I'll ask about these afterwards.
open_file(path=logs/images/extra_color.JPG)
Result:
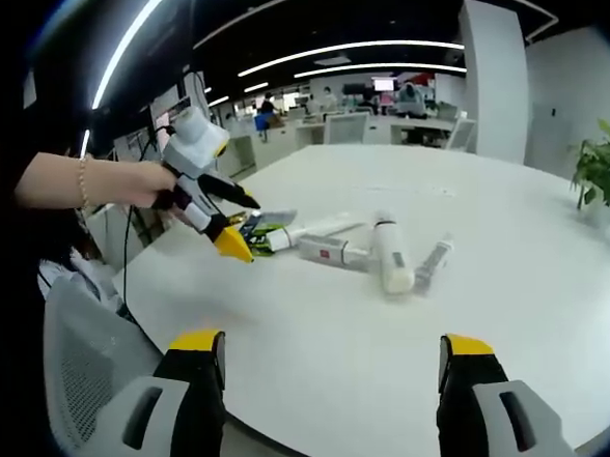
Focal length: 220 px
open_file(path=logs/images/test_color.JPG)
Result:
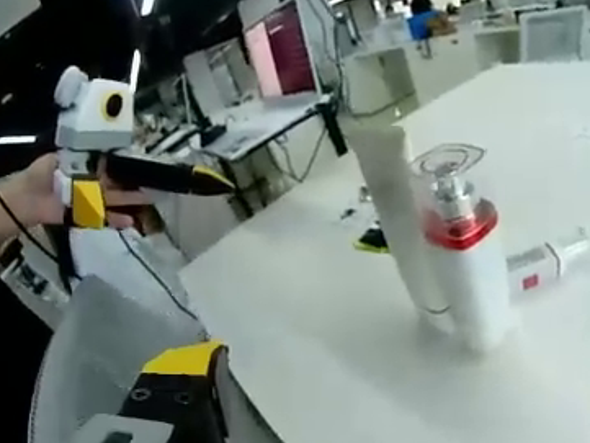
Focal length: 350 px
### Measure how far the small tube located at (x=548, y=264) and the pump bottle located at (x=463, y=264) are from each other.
About 5 inches.

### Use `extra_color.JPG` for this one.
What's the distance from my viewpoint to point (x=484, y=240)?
About 12 inches.

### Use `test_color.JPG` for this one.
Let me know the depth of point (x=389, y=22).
About 117 inches.

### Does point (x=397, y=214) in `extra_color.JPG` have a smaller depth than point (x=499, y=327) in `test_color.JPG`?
Nope.

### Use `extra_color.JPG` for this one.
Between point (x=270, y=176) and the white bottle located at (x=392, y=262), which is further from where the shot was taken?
Point (x=270, y=176).

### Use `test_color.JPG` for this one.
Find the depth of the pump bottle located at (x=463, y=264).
About 7 inches.

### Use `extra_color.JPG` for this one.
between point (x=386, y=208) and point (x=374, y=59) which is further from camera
Point (x=374, y=59).

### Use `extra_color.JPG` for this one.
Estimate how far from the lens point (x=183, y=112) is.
About 8 inches.

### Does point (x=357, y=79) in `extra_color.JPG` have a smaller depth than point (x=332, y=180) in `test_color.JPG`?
Nope.

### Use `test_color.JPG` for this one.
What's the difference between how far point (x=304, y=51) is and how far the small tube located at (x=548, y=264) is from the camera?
About 18 inches.

